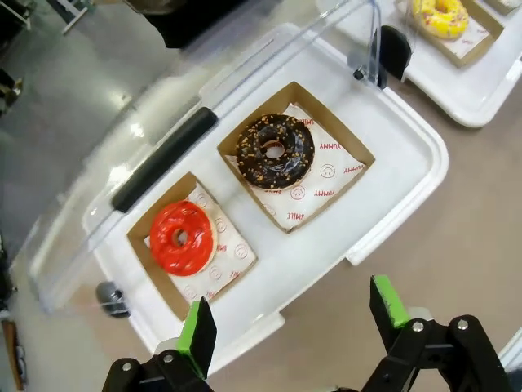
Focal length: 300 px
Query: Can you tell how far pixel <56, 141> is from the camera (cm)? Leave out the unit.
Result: 172.9
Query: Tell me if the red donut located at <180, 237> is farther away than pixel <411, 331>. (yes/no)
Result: Yes.
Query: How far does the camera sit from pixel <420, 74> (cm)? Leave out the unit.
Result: 31.6
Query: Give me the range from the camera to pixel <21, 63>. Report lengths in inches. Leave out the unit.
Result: 85.9
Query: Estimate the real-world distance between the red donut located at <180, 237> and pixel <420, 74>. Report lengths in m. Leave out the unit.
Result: 0.368
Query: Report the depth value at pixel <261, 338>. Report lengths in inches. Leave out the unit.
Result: 13.2
